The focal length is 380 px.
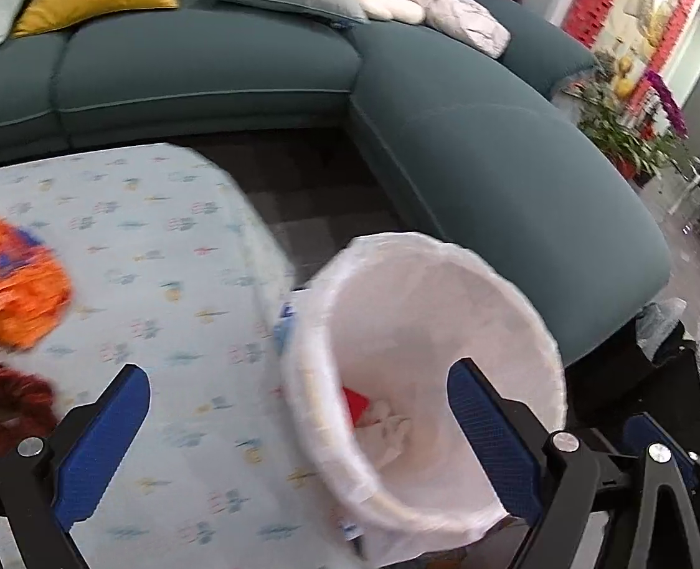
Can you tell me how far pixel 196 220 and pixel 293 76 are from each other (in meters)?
0.583

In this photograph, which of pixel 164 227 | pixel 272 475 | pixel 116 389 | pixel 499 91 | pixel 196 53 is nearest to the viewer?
pixel 116 389

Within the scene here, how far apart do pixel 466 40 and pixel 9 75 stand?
1347 mm

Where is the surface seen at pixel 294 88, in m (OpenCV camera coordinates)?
(-0.113, -0.434, 0.767)

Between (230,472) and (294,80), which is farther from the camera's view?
(294,80)

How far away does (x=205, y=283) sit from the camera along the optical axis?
0.290 m

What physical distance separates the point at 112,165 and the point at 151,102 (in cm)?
41.1

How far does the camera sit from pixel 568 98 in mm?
1474

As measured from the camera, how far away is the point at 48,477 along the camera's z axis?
5.4cm

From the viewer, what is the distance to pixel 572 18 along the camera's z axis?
1219mm

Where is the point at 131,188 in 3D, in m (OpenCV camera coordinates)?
(-0.212, -0.092, 0.322)

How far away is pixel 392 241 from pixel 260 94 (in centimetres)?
60.3

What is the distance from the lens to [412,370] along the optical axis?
468mm

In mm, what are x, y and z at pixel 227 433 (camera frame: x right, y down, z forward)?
(-78, 100, 233)

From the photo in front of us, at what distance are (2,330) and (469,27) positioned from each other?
1469 mm

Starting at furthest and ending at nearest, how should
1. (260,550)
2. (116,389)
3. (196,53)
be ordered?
(196,53)
(260,550)
(116,389)

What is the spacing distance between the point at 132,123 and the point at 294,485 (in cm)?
75.8

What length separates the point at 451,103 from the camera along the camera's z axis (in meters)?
0.720

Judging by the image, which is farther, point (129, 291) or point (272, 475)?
point (129, 291)

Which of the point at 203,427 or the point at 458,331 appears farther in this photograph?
the point at 458,331

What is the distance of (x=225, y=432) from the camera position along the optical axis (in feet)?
0.762

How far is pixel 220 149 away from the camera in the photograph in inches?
39.88

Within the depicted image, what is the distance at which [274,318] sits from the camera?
0.297 metres
